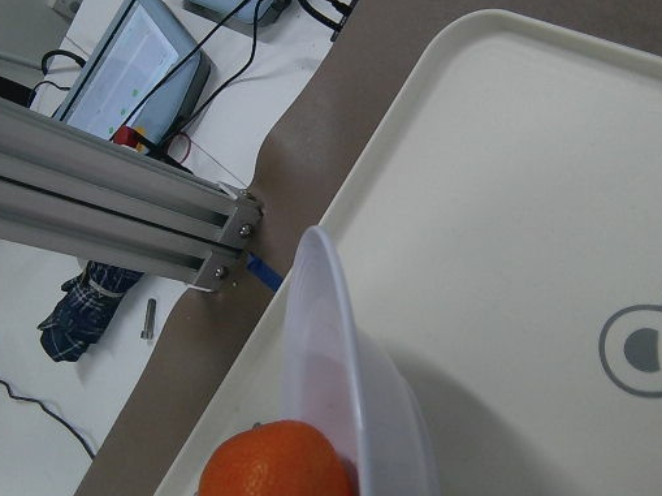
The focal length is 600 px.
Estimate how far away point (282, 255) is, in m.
0.373
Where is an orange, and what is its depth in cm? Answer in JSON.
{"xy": [276, 483], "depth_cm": 17.6}
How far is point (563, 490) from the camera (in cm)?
24.1
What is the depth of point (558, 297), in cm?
26.1
